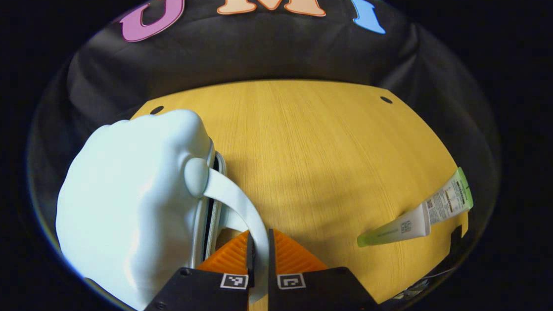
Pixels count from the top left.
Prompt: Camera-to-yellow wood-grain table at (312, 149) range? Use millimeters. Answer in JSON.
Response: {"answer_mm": 257}

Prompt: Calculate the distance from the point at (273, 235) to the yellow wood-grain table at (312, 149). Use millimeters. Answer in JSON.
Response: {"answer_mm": 175}

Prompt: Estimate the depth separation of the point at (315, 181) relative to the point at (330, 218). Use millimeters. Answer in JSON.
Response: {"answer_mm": 38}

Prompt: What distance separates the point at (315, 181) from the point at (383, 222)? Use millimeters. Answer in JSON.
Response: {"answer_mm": 128}

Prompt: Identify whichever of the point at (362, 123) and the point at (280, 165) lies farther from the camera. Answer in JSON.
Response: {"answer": "point at (362, 123)"}

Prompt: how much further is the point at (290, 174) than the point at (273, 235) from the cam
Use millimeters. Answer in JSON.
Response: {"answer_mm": 104}

